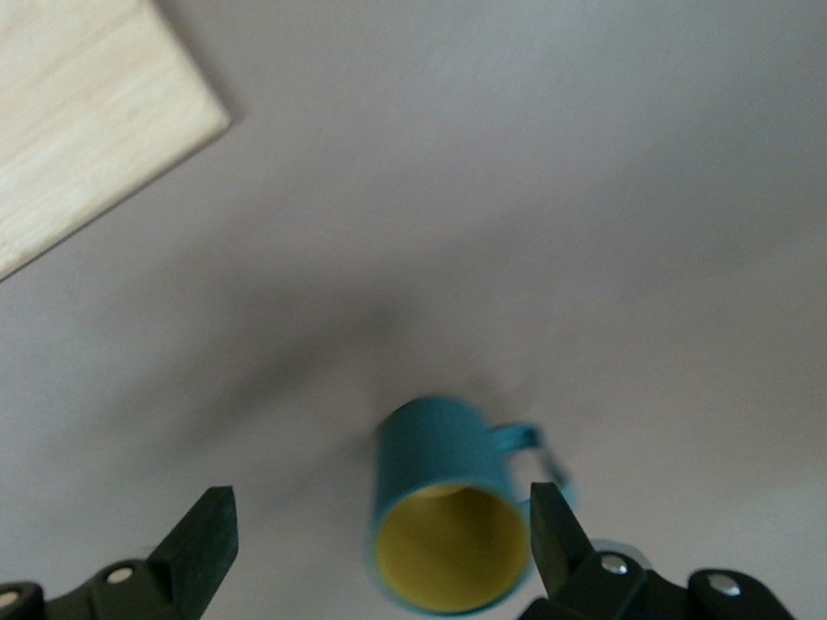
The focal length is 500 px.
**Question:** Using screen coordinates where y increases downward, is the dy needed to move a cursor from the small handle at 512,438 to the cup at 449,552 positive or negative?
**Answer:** Positive.

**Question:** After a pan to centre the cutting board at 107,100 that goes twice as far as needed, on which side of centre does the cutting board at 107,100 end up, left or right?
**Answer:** Right.

